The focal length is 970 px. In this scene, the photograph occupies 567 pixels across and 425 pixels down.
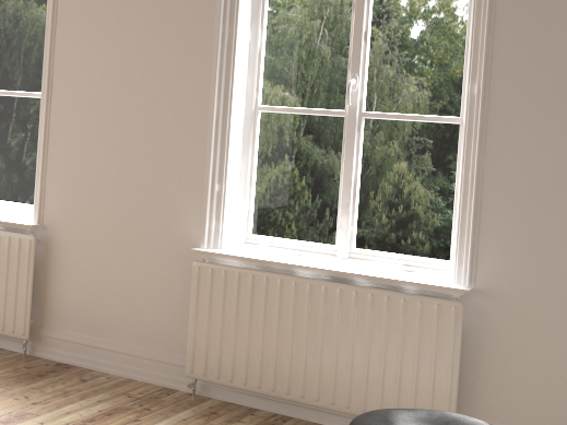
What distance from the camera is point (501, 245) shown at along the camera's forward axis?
3.91 m

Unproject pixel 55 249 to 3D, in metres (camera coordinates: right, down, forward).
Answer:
(-1.15, 0.19, 4.82)

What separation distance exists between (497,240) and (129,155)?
1755mm

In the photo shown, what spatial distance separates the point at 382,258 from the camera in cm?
431

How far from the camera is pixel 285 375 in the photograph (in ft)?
13.9

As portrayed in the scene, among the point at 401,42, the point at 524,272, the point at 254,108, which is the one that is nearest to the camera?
the point at 524,272

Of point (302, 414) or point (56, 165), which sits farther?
point (56, 165)

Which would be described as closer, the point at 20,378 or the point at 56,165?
the point at 20,378

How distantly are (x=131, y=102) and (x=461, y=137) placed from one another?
1.55 metres

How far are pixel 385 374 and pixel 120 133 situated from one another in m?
1.67

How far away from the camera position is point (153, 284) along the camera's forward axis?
15.1ft

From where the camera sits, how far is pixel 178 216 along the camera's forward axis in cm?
451

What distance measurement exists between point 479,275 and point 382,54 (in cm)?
105

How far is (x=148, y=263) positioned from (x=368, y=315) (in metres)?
1.13

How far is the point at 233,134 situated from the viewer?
4.44 metres

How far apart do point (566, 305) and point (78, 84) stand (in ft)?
8.06

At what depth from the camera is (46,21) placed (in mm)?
4821

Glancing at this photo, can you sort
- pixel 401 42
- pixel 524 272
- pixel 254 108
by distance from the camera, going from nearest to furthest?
pixel 524 272, pixel 401 42, pixel 254 108

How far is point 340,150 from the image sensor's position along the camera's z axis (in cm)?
439

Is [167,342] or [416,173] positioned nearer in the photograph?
[416,173]

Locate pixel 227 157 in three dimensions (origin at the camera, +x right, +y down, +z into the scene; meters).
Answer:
(-0.25, -0.25, 4.43)

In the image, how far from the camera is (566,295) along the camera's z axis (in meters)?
3.83

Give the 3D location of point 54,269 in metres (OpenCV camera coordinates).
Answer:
(-1.15, 0.29, 4.83)
